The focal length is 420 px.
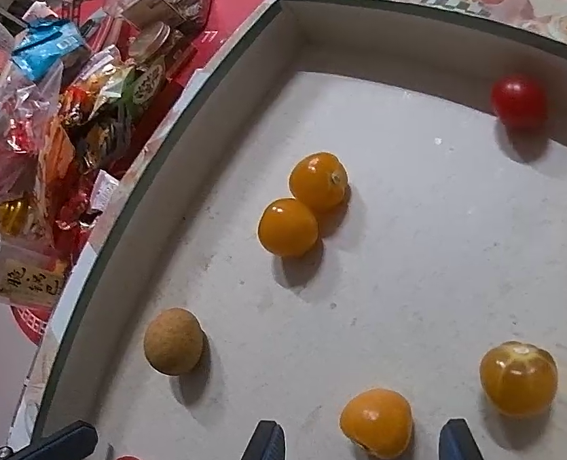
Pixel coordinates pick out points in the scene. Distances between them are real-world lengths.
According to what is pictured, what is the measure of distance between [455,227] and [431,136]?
0.135 ft

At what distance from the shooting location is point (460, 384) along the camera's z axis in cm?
11.7

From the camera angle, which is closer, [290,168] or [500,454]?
[500,454]

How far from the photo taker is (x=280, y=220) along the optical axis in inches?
5.87

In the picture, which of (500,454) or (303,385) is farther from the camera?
(303,385)

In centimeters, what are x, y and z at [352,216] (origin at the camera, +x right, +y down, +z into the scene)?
(2.6, -0.5, 15.8)

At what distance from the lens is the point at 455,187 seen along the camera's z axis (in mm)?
143

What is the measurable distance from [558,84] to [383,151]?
7.4 centimetres

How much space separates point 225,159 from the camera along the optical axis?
205 mm

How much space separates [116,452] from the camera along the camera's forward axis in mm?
178

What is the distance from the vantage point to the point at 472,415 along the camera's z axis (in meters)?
0.111

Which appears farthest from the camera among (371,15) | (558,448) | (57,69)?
(57,69)

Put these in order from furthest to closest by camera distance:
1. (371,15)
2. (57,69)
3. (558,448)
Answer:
(57,69)
(371,15)
(558,448)

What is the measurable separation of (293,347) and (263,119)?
0.369ft

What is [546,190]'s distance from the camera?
0.126 m

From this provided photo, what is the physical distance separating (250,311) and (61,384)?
10.8 centimetres

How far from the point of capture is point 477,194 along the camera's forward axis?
13.8 cm

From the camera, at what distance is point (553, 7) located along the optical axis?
0.154 meters

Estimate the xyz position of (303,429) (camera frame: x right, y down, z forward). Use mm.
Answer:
(6, 70, 136)

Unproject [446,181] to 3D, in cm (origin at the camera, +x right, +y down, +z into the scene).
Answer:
(5.8, -2.0, 14.5)

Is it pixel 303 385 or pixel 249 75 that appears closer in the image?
pixel 303 385

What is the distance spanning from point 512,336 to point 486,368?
0.072 feet

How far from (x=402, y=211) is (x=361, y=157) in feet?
0.103
